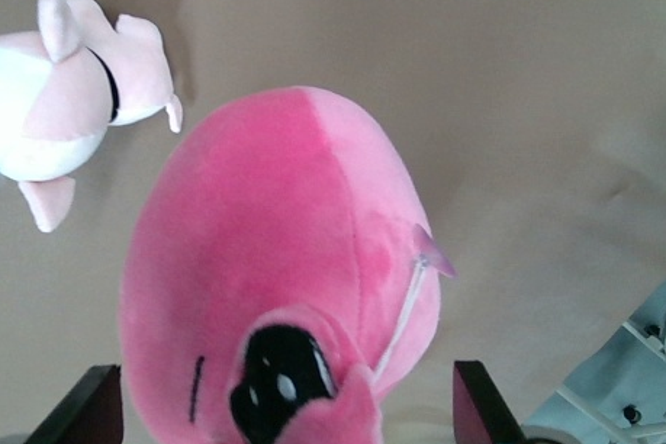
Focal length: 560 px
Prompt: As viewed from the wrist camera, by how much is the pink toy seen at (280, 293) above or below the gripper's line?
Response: up 0.5 inches

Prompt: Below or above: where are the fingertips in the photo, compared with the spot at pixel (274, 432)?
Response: above

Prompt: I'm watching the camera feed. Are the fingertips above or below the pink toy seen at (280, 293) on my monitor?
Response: below

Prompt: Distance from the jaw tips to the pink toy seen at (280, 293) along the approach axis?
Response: 1.2 inches

